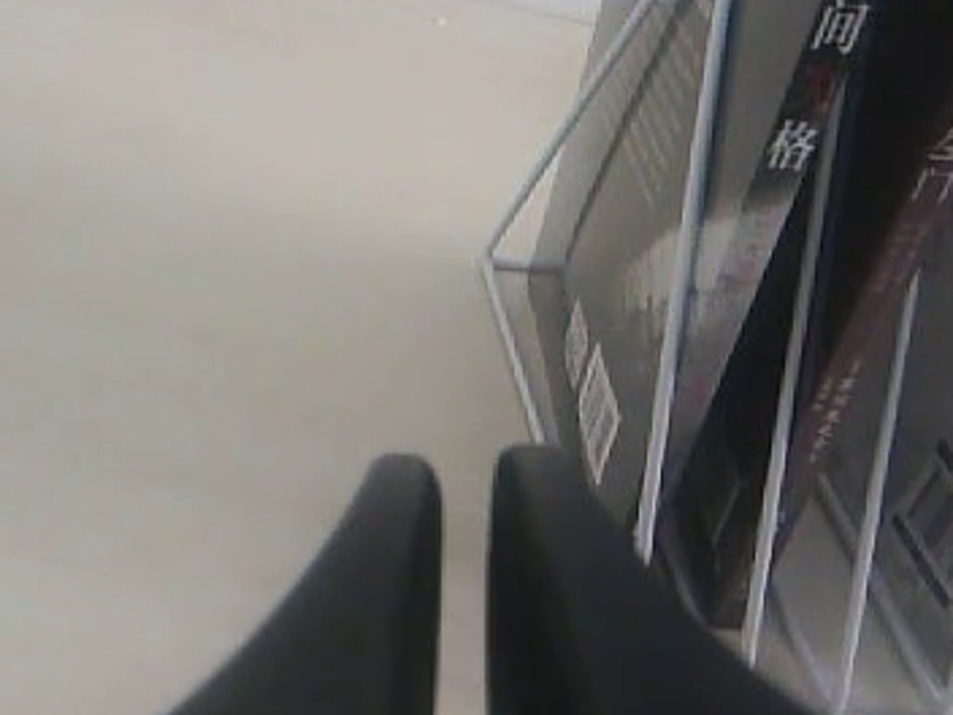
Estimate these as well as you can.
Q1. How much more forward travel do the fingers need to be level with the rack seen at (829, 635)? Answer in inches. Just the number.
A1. 8.5

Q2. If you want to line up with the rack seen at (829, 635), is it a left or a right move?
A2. right

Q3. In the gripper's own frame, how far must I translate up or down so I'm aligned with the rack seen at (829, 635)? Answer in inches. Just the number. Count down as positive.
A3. 6.4

